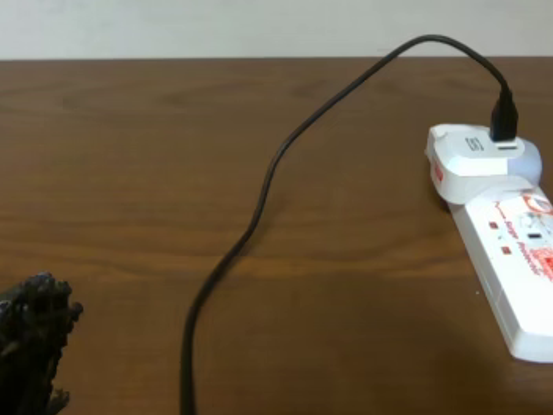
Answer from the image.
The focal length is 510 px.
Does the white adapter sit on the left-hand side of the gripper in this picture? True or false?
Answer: false
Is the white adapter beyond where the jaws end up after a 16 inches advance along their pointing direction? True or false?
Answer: false
